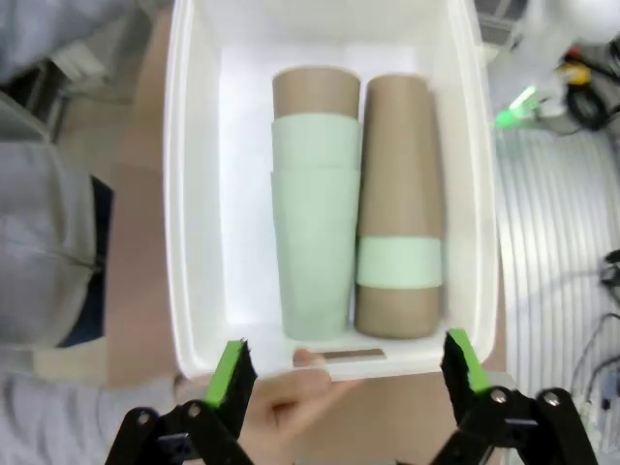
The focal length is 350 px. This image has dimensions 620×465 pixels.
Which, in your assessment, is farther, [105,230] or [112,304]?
[105,230]

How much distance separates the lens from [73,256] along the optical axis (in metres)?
0.438

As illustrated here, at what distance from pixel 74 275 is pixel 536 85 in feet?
3.029

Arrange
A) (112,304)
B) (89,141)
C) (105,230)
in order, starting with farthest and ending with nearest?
(89,141) → (105,230) → (112,304)

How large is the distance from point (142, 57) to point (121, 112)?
406 millimetres

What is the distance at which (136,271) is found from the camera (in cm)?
48.8

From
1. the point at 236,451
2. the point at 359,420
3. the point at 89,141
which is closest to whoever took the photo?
the point at 236,451

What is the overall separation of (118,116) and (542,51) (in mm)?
1937

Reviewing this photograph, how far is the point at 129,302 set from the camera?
47.8 cm

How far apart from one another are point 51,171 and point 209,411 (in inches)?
19.13

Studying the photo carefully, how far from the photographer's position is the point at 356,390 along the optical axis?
43.8cm

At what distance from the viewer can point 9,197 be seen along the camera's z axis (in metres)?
0.320

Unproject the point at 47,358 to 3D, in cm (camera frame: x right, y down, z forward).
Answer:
(-136.7, 62.2, 138.2)

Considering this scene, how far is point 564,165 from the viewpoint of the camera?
639 millimetres

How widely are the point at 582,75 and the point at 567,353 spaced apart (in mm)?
662

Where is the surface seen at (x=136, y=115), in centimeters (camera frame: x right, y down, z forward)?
(-31.1, -22.0, 54.6)

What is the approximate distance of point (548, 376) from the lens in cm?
54.8

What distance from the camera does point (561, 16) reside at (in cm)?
37.9

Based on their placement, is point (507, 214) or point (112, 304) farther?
point (507, 214)

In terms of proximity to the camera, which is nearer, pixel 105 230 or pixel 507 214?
pixel 105 230

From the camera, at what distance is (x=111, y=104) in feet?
5.557

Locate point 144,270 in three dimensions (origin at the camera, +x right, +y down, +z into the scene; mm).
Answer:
(-250, 47, 488)

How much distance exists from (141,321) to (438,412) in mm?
447
